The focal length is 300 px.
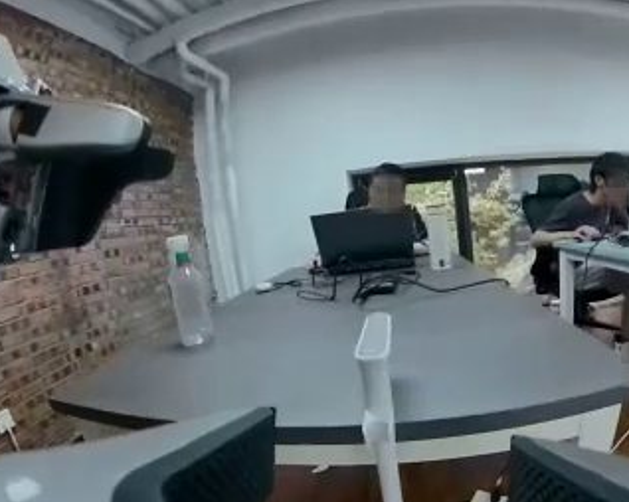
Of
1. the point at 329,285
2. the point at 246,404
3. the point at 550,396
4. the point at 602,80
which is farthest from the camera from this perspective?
the point at 602,80

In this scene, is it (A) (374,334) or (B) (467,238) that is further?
(B) (467,238)

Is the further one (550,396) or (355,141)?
(355,141)

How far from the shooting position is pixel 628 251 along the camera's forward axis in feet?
2.13

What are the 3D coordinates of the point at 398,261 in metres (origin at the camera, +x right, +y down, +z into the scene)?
(0.303, 0.038, 1.050)

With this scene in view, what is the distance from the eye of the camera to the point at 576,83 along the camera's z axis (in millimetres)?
1718

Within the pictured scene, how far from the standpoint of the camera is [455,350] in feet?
1.09

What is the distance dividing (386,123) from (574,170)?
5.642 ft

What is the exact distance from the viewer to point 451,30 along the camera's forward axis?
1976mm

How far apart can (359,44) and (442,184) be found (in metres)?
1.38

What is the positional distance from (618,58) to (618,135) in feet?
2.54

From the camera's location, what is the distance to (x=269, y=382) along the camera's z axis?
0.35 meters

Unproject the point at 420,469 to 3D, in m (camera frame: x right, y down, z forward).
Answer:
(0.348, 0.806, 0.879)

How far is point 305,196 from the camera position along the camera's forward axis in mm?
2474

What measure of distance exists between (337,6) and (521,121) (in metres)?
1.65

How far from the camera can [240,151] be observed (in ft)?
8.41

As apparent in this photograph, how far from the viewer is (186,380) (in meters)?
0.40

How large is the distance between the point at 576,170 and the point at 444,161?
4.117 ft

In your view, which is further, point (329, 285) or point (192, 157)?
point (192, 157)

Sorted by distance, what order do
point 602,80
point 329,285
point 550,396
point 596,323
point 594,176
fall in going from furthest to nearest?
point 602,80
point 596,323
point 594,176
point 329,285
point 550,396

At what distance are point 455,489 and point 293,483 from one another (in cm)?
59.6

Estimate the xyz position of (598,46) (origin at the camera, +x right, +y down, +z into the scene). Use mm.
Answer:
(2363, -1936, 1580)

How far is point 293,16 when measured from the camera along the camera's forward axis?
180.9cm
